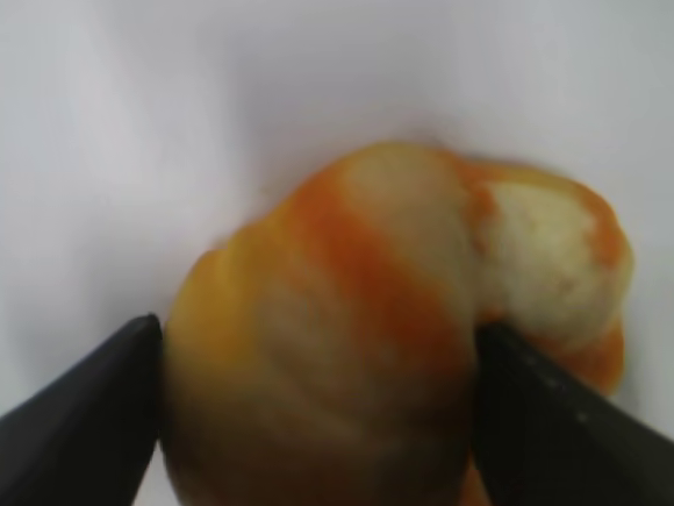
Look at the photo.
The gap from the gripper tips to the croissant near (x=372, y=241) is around 34 millimetres.
